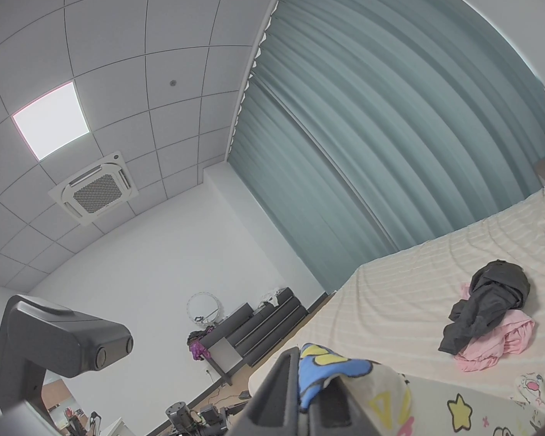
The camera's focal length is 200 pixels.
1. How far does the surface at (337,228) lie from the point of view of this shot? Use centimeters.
221.8 centimeters.
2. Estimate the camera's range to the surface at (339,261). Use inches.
95.7 inches.
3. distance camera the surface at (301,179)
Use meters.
2.340 meters.
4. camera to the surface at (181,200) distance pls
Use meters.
3.358 meters.
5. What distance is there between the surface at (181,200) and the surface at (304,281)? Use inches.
97.8 inches.
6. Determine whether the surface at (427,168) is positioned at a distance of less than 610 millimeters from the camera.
No.
